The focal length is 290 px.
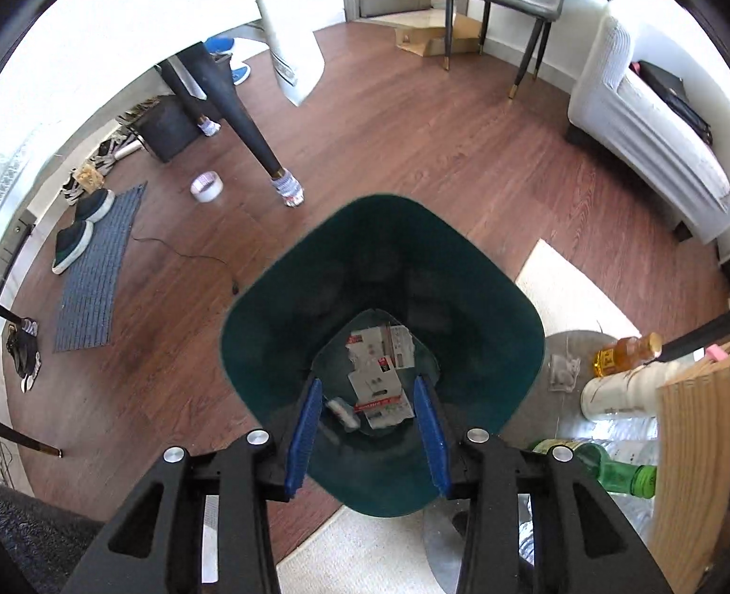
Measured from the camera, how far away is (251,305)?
0.769 feet

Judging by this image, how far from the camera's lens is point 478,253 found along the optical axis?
233mm

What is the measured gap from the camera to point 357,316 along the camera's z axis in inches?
19.49

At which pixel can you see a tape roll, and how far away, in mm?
[206,185], 644 mm

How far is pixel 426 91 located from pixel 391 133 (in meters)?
0.315

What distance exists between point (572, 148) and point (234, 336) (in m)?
1.080

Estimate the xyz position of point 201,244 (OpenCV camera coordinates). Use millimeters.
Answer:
(-387, -126, 605)

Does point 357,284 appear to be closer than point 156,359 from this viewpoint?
Yes

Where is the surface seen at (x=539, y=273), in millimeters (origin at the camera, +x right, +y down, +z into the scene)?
(366, -52, 531)

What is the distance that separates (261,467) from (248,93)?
127.6 centimetres

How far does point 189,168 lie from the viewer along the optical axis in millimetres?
727

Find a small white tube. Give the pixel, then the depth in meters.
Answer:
[342, 413], 0.416 meters

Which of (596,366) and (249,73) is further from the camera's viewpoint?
(249,73)

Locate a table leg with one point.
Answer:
(255, 138)

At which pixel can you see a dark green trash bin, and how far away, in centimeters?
[283,290], 26.3 centimeters

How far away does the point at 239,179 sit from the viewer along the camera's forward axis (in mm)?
678

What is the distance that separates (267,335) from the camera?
28.2 cm

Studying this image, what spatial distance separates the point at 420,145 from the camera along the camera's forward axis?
688 millimetres

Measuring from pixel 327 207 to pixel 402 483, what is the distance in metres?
0.550

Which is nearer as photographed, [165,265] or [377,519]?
[377,519]

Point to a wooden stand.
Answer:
(695,460)

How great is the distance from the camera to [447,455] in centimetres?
6.9
